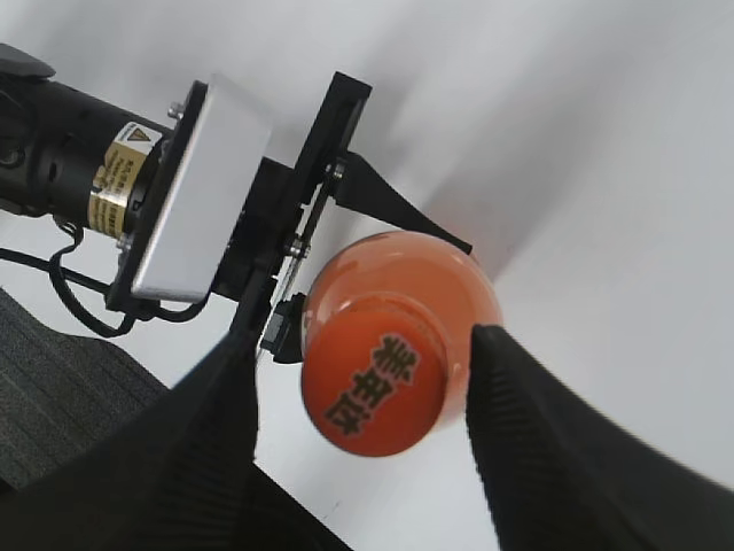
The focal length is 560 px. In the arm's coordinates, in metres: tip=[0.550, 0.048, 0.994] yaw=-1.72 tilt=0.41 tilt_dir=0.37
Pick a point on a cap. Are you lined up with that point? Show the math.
Cap: at (373, 385)
Going straight down, the gripper lands at: (364, 372)
Offset right in the picture ≈ 0.004 m
Offset up in the picture ≈ 0.003 m
Picture right, in the arm's axes = (cos(yaw), sin(yaw)) = (cos(-1.72), sin(-1.72)) = (-0.149, -0.989)
Picture up, in the arm's axes = (-sin(yaw), cos(yaw)) = (0.989, -0.149)
Move = offset right · picture right + offset up · picture up = 0.004 · (-0.149, -0.989) + 0.003 · (0.989, -0.149) = (0.002, -0.004) m
New position = tip + move = (0.550, 0.048) + (0.002, -0.004) = (0.552, 0.044) m
Distance to move = √(0.002² + (-0.004)²) = 0.004 m
Lined up (within 0.02 m)? 0.004 < 0.02, so yes
